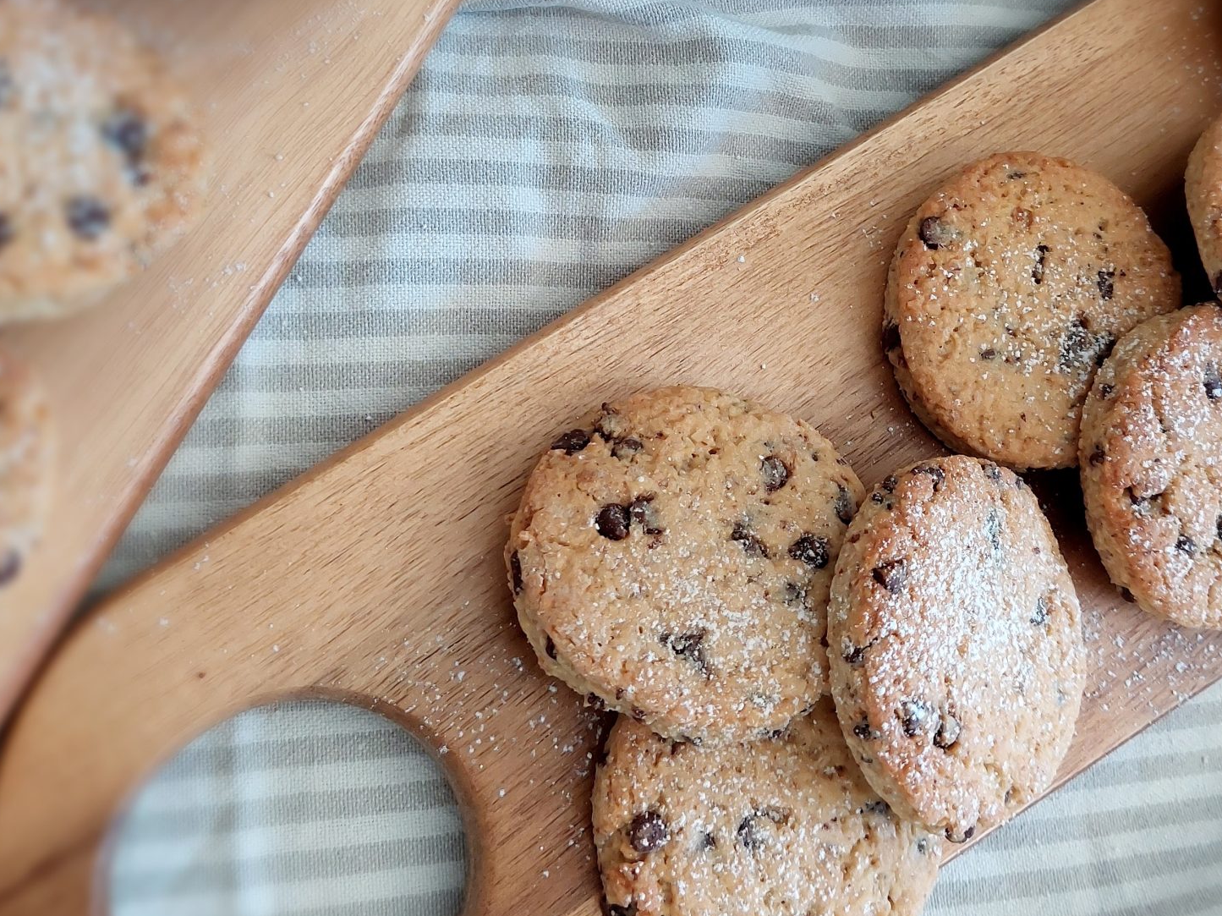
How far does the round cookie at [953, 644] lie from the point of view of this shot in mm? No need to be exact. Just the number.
284
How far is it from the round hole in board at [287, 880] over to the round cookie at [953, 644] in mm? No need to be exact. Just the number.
123
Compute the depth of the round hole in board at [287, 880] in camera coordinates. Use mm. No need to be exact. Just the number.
296
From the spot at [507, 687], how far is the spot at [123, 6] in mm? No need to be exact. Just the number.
135
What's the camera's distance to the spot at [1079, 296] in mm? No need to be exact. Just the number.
314
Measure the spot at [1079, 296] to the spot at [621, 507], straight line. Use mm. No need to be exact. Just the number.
94
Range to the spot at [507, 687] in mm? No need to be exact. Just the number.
295
